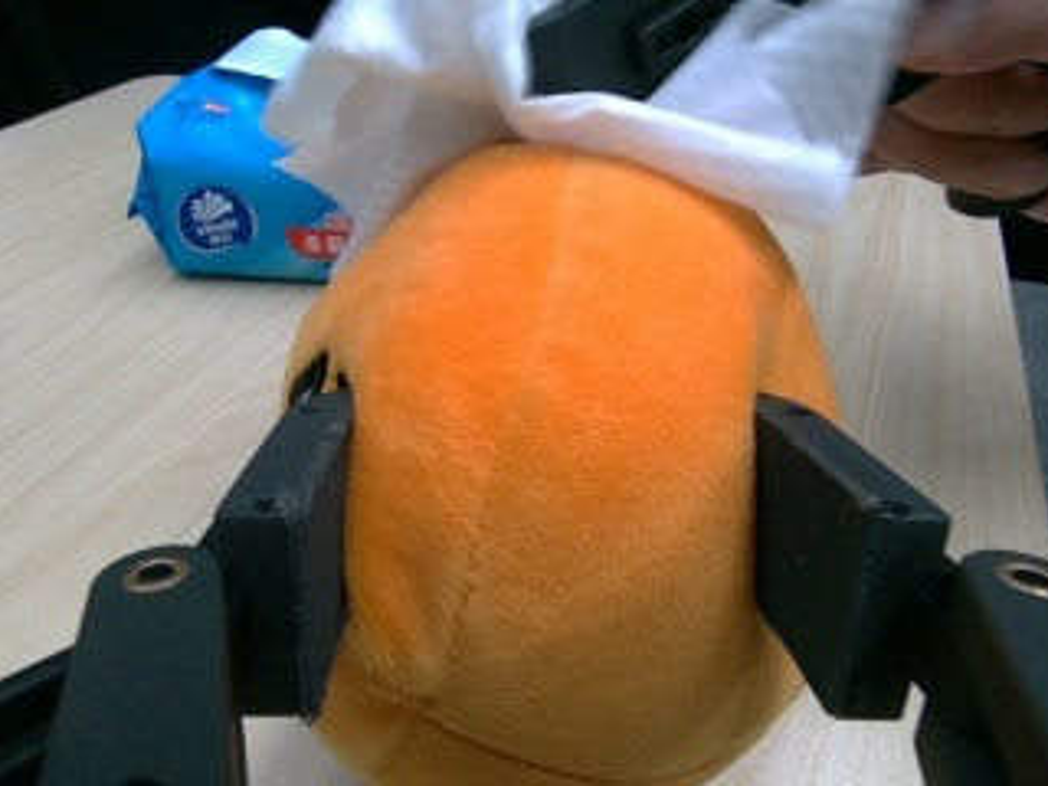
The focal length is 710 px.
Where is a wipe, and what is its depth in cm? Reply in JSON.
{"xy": [407, 90], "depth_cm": 12.7}
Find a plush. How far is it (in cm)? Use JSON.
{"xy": [564, 319], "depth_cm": 8.3}
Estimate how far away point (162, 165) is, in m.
0.287
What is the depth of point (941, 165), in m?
0.169
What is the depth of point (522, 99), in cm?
11.9
